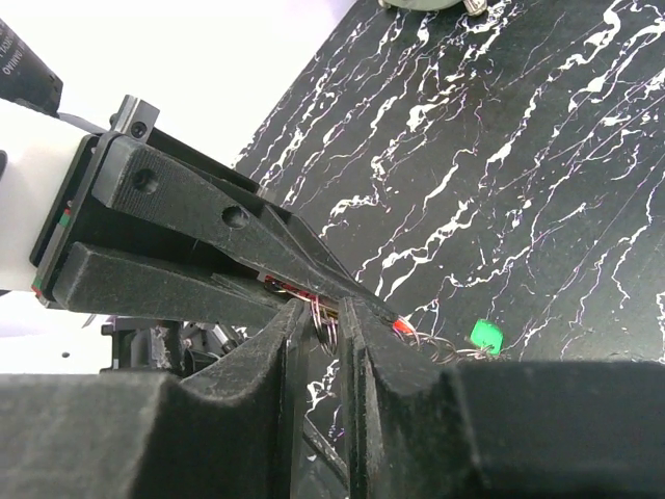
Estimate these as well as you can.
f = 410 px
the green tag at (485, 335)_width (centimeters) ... 3
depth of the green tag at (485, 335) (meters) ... 0.36
